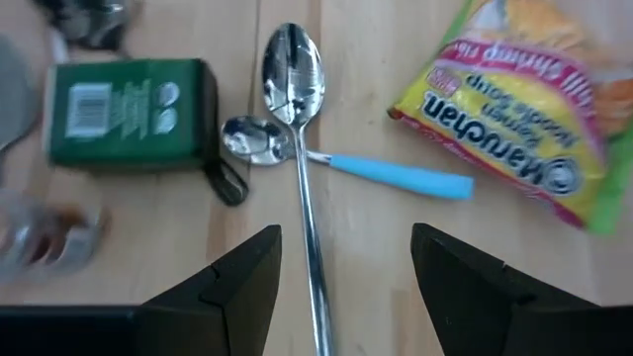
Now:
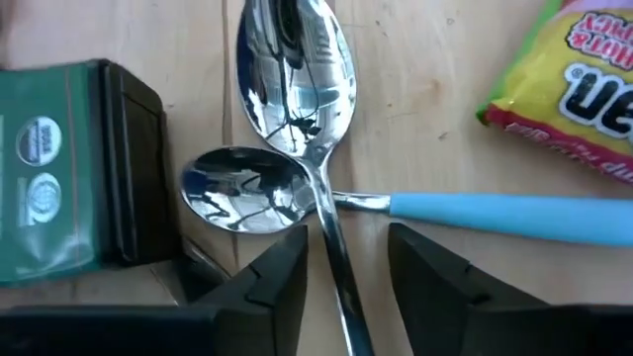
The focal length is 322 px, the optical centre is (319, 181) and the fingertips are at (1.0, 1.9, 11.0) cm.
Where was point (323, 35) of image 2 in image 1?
[311, 59]
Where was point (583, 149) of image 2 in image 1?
[435, 135]
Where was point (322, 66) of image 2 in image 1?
[308, 76]
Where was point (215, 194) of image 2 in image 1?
[242, 138]
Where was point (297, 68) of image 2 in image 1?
[295, 74]
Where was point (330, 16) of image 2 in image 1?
[316, 53]
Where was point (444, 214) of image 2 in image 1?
[358, 169]
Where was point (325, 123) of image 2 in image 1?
[306, 106]
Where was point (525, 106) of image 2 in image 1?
[407, 108]
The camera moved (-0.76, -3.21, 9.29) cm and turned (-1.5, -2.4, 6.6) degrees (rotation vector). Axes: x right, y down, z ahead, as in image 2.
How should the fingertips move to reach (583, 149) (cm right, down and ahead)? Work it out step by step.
Same point in image 1: (435, 135)
Lens distortion: small
Without the rotation = (435, 135) rotated by (1.5, 2.4, -6.6) degrees = (444, 111)
Parallax in x = 444 - 583 = -139 px
Pixels from centre = 444 - 319 = 125 px
Depth = (focal length * move right - pixels from centre * move ahead) / parallax = (322 * (-0.76) - 125 * 9.29) / (-139) = (-244.72 - 1161.25) / (-139) = -1405.97 / (-139) = 10.1 cm
Right of the camera = (x - centre x) * depth / focal length = (583 - 319) * 10.1 / 322 = 8.3 cm
Down from the camera = (y - centre y) * depth / focal length = (149 - 181) * 10.1 / 322 = -1.0 cm
Offset = (right, down, depth) - fingertips = (8.3, -1.0, 10.1) - (1.0, 1.9, 11.0) = (7.3, -2.9, -0.9) cm
Between the fingers? no
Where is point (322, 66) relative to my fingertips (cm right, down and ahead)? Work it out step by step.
Same point in image 1: (308, 76)
Lens distortion: small, but the parallax is too slight for a reliable depth
Depth by eye: about 10.8 cm
Right of the camera = (x - centre x) * depth / focal length = (322 - 319) * 10.8 / 322 = 0.1 cm
Down from the camera = (y - centre y) * depth / focal length = (66 - 181) * 10.8 / 322 = -3.9 cm
Offset = (right, down, depth) - fingertips = (0.1, -3.9, 10.8) - (1.0, 1.9, 11.0) = (-0.9, -5.8, -0.2) cm
Between the fingers? no
